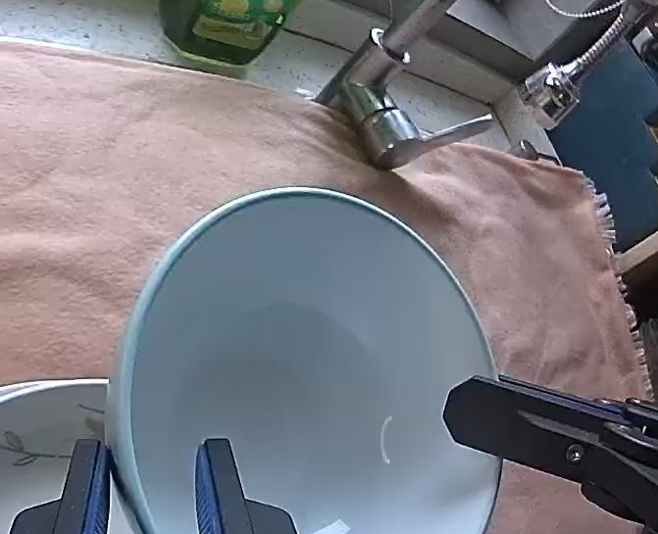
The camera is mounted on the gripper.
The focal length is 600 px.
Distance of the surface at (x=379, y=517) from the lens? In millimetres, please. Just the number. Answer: 155
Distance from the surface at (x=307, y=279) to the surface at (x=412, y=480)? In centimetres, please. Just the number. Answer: 6.3
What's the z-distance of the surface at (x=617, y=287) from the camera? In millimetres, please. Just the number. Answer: 582
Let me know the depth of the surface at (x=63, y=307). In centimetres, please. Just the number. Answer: 24.5
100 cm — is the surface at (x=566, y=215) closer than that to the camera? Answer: Yes
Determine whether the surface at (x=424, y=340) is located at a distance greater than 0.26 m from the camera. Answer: No
